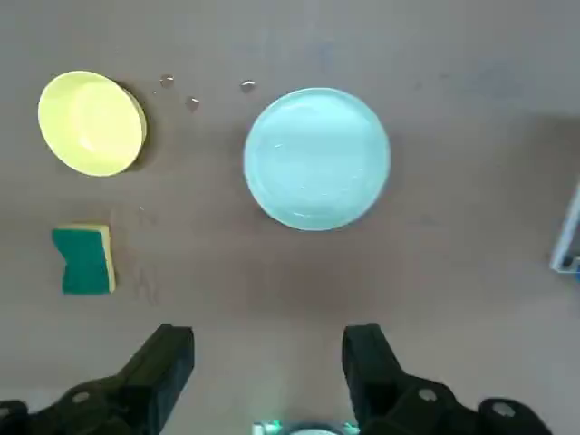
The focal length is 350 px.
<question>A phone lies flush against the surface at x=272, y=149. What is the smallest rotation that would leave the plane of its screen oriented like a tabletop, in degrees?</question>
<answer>6 deg.</answer>
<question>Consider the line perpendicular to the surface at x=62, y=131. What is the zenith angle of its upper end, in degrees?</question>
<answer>66 deg.</answer>
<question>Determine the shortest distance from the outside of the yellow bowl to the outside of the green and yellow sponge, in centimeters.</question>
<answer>8.3 cm.</answer>
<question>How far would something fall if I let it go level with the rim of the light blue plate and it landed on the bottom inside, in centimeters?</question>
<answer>1.2 cm.</answer>
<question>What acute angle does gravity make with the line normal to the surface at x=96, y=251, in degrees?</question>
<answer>1 deg.</answer>
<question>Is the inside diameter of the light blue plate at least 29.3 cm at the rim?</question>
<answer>No.</answer>
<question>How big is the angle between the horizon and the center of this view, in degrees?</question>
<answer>69 deg.</answer>
